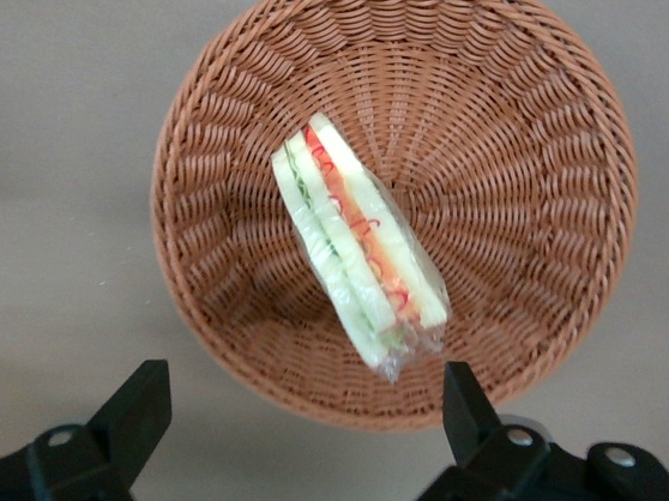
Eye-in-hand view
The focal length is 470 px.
- Relative to where the hand is now, is the sandwich at pixel <356, 245> left or right? Reply in plain English.
- Relative to the gripper, the sandwich at pixel <356, 245> is on the right.
- Forward gap along the approach axis between gripper tips and the sandwich at pixel <356, 245>? Give it in m. Round it. Reply in plain English.
- The approach depth from the fingertips to the sandwich at pixel <356, 245> is about 0.08 m.
- Determine the vertical component, in the gripper camera image, of the sandwich at pixel <356, 245>'s offset from the gripper's pointing line. Give it in m. Round it. Reply in plain English.
- The end-effector-frame vertical offset from the gripper line to the sandwich at pixel <356, 245> comes out to 0.03 m up.
